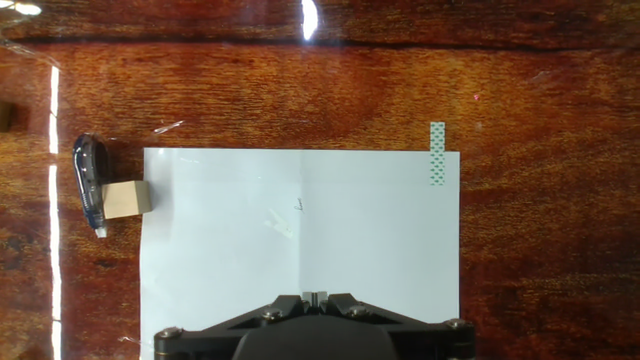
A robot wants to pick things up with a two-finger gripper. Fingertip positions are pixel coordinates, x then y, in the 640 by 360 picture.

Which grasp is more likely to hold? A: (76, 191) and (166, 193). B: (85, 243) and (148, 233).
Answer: A

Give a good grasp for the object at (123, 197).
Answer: [[75, 194], [165, 189]]

